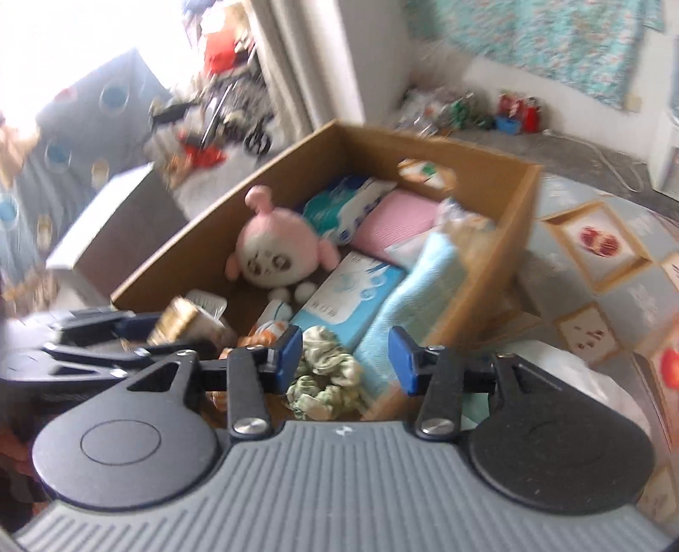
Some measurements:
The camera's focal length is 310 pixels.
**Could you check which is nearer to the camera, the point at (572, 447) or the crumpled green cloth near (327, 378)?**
The point at (572, 447) is closer to the camera.

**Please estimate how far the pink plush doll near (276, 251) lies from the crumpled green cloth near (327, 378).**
Close to 139 mm.

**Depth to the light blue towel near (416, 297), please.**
It's roughly 253 mm from the lens.

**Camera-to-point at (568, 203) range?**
It's 392 mm away.

